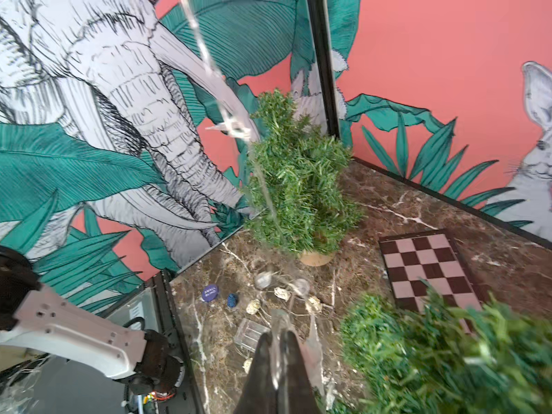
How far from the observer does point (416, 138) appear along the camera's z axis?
24.27 inches

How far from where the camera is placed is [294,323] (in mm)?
503

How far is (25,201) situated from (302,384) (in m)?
0.685

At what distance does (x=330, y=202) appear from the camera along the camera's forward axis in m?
0.409

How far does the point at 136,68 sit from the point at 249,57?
26.7 cm

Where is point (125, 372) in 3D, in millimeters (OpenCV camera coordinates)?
(-251, 257, 377)

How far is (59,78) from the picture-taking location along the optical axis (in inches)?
17.05

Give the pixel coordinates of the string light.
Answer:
(260, 171)

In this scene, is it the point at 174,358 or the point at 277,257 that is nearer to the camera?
the point at 174,358

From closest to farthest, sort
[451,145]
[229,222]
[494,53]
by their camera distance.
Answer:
[494,53], [451,145], [229,222]

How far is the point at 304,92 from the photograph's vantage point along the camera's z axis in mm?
737

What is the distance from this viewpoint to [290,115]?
0.355 m

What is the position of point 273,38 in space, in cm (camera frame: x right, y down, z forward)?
(-0.7, -40.8, 61.3)

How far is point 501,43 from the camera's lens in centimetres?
39.8

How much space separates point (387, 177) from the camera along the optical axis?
0.710 metres

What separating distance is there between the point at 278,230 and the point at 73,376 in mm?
648

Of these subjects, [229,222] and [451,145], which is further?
[229,222]

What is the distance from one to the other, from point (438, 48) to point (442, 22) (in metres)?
0.040
